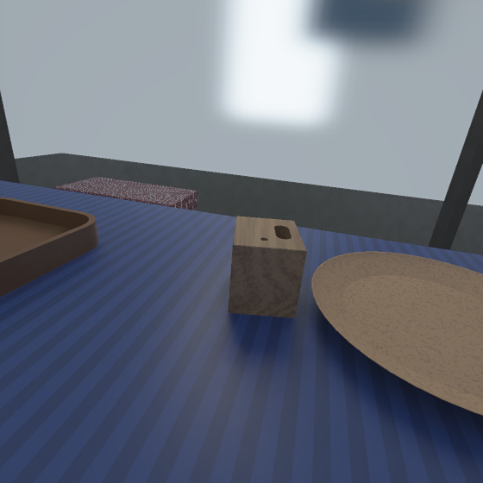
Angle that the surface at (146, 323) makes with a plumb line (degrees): 90
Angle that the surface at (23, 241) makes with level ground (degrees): 0
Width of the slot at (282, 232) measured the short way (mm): 12
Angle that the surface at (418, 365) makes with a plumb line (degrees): 90
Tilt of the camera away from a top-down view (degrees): 67
